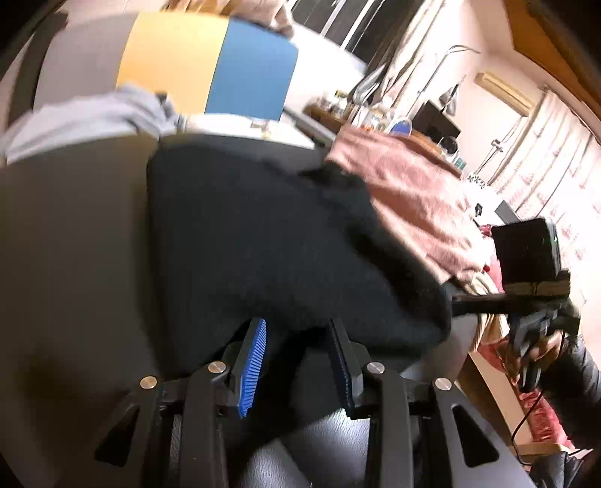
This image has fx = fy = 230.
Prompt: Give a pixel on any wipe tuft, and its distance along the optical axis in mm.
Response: I can't see the wipe tuft here.

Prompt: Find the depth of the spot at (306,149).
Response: 522 mm

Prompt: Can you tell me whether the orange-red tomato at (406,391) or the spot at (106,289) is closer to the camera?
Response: I can't spot any orange-red tomato.

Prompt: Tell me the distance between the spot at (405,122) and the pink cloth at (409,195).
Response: 1861 mm

